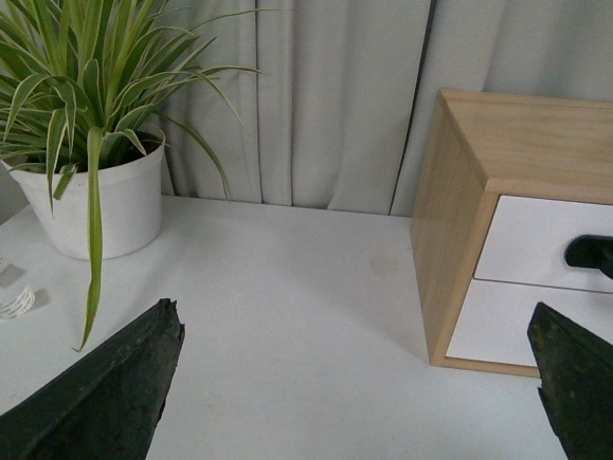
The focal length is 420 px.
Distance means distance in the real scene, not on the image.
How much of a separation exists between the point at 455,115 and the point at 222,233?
347 mm

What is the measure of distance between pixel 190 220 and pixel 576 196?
49.6 centimetres

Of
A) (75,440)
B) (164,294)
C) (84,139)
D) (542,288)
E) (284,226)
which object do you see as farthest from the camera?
(284,226)

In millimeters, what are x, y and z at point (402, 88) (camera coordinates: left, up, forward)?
(-123, 180, 537)

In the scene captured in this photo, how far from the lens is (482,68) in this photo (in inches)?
20.12

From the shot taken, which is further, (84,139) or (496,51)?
(496,51)

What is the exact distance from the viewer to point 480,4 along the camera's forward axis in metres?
0.47

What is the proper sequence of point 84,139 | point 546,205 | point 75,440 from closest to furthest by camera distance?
1. point 75,440
2. point 546,205
3. point 84,139

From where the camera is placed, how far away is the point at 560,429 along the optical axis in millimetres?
85

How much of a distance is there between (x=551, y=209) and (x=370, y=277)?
264 mm

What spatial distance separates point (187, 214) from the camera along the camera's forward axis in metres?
0.65

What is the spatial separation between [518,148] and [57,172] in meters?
0.45

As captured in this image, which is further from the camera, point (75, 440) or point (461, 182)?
point (461, 182)

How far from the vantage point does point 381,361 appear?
16.79 inches

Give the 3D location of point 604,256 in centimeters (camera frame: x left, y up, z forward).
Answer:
(-22.2, -2.0, 30.9)

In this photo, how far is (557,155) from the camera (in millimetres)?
349

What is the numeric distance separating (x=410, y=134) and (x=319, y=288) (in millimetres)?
246

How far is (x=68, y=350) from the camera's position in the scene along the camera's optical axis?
1.372 ft

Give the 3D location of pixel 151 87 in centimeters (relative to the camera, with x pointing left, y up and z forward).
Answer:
(17.2, 15.9, 47.2)

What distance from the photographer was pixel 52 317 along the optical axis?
0.45 m

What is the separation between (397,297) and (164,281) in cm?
28.4

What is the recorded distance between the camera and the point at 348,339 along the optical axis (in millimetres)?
451

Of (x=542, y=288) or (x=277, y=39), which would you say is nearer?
(x=542, y=288)
